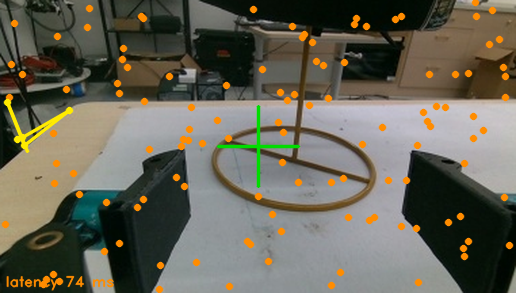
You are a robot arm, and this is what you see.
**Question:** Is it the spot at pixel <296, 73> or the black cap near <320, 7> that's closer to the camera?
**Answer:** the black cap near <320, 7>

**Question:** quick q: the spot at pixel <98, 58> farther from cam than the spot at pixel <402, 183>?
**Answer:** yep

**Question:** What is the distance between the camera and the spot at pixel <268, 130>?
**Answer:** around 0.363 metres

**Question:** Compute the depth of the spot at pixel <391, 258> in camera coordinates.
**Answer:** around 0.187 metres

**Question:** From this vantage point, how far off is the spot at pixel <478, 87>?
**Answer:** around 2.765 metres

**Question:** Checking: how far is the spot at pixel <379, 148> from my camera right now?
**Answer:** around 0.333 metres

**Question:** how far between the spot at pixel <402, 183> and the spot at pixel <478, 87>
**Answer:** around 3.258 metres

